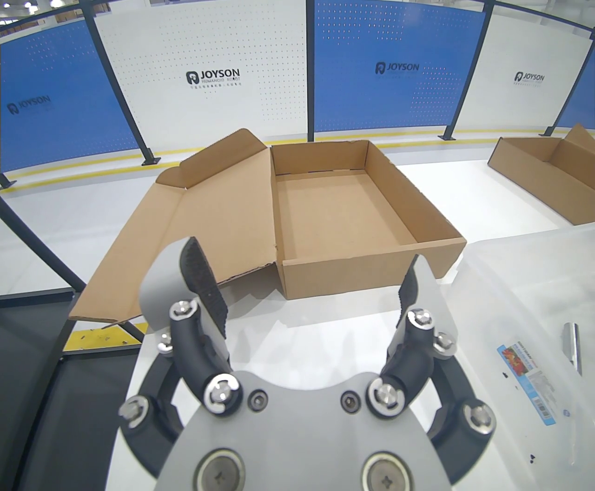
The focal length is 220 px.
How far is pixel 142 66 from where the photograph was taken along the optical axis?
127.3 cm

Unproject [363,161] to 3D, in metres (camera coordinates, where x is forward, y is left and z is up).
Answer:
(0.484, -0.163, 0.182)

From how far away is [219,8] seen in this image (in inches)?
46.26

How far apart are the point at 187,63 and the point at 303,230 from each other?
1605 millimetres

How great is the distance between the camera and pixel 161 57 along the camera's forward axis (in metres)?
1.271

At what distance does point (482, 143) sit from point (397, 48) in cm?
162.3

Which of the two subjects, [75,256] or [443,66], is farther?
[443,66]

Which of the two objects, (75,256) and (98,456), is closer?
(98,456)

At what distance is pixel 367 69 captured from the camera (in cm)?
155.9

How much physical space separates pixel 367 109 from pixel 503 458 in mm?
2107

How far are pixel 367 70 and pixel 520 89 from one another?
1735 millimetres

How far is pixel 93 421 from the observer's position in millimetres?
546

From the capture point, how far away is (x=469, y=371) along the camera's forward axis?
20.4cm

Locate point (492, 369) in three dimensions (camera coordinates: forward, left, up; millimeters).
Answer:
(184, -182, -112)

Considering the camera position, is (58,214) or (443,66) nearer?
(58,214)

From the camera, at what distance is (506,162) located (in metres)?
0.456

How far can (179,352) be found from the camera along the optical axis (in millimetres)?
70

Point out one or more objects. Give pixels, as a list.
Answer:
- printed sticker (525, 381)
